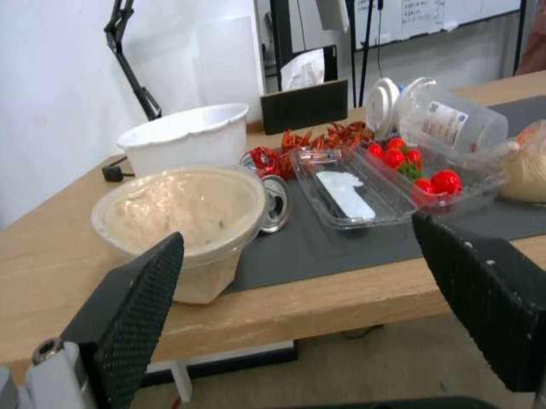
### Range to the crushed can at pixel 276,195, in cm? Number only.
32

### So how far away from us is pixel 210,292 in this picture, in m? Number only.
0.23

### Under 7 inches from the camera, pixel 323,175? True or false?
false

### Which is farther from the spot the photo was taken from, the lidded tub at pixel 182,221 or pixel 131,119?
pixel 131,119

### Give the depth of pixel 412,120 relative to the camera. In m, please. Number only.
0.42

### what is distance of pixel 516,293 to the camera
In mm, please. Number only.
70

